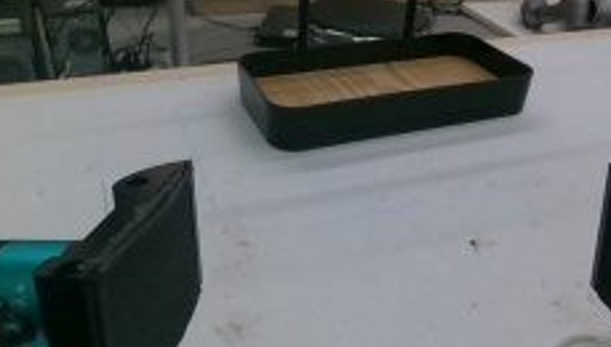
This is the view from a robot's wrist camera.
Estimate depth: the point at <217, 180>.
=> 0.334 m.
Are the camera and the point at <220, 14> separated by more than 4 m?
=> Nope.
Which is farther out, the point at <209, 190> or the point at <33, 62>?
=> The point at <33, 62>.
What's the straight distance from the point at <220, 14> over to the point at <57, 118>?
=> 2.402 m.
closer to camera: the point at <292, 132> or the point at <481, 30>?
=> The point at <292, 132>.
Is the point at <57, 118> less than 0.8 m from the camera?
=> Yep.
